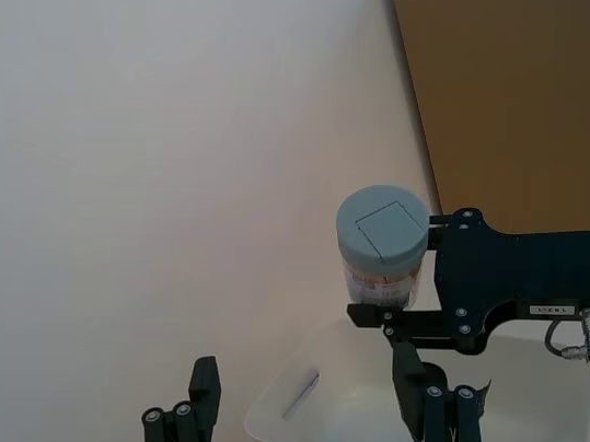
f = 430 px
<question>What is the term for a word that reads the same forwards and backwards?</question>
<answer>A palindrome</answer>
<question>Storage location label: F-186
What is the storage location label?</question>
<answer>F-186</answer>
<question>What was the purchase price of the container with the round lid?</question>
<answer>The photo does not show what the container cost.</answer>
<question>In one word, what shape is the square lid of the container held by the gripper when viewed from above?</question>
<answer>Round</answer>
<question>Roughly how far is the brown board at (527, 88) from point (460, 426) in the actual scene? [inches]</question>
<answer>27.9</answer>
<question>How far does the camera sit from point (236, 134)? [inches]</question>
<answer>21.3</answer>
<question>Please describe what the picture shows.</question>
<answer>A black robotic gripper holds a clear container with a blue-grey lid above a pale surface, with a brown panel at the upper right and the dark fingers of another gripper at the bottom edge.</answer>
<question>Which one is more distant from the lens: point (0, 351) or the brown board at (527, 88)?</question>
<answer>brown board at (527, 88)</answer>
